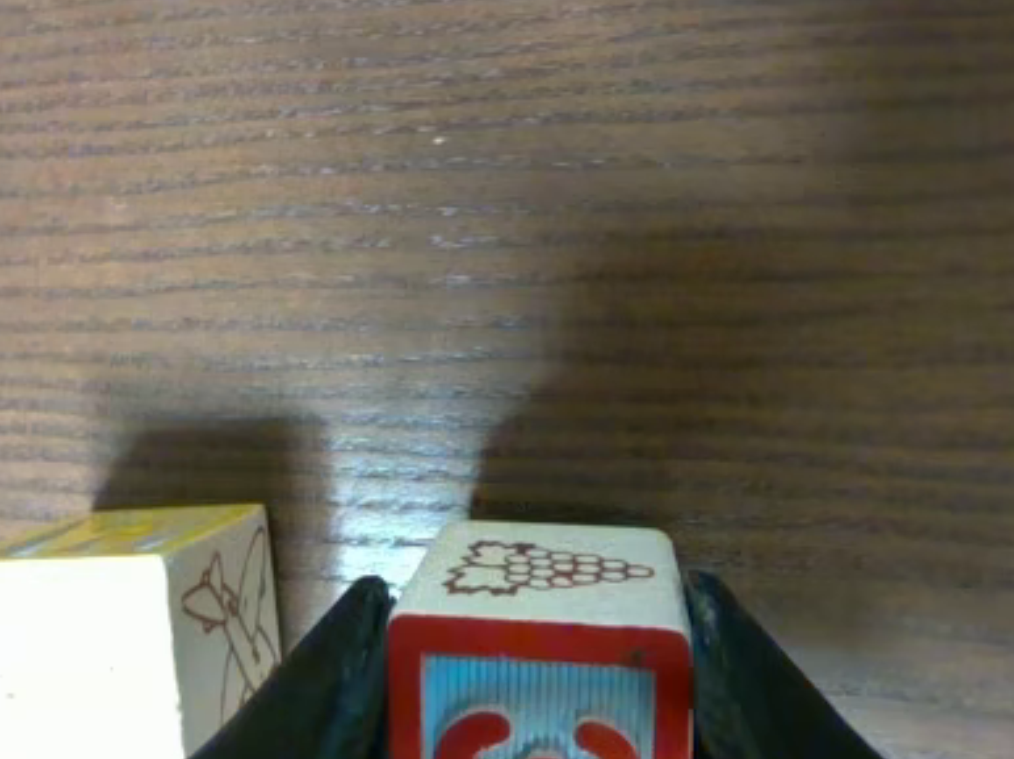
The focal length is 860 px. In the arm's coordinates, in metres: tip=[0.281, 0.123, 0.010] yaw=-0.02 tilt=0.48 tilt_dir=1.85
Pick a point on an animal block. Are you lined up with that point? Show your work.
Animal block: pixel (539, 618)
Spot straight below the gripper: (520, 650)
Offset right in the image ≈ 0.005 m
Offset up in the image ≈ 0.009 m
Image right, in the arm's axes = (cos(yaw), sin(yaw)) = (cos(-0.02), sin(-0.02)) = (1.000, -0.020)
Image up, in the arm's axes = (-sin(yaw), cos(yaw)) = (0.020, 1.000)
Move = offset right · image right + offset up · image up = 0.005 · (1.000, -0.020) + 0.009 · (0.020, 1.000) = (0.005, 0.009) m
Target = tip + move = (0.281, 0.123) + (0.005, 0.009) = (0.286, 0.132) m
Distance to move = √(0.005² + 0.009²) = 0.010 m
Lined up (within 0.02 m)? 0.010 < 0.02, so yes
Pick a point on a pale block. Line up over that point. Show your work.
Pale block: pixel (106, 626)
Spot straight below the gripper: (520, 650)
Offset right in the image ≈ -0.046 m
Offset up in the image ≈ 0.002 m
Image right, in the arm's axes = (cos(yaw), sin(yaw)) = (cos(-0.02), sin(-0.02)) = (1.000, -0.020)
Image up, in the arm's axes = (-sin(yaw), cos(yaw)) = (0.020, 1.000)
Move = offset right · image right + offset up · image up = -0.046 · (1.000, -0.020) + 0.002 · (0.020, 1.000) = (-0.046, 0.003) m
Target = tip + move = (0.281, 0.123) + (-0.046, 0.003) = (0.235, 0.126) m
Distance to move = √((-0.046)² + 0.003²) = 0.046 m
Lined up before the move (within 0.02 m)? 0.046 ≥ 0.02, so no
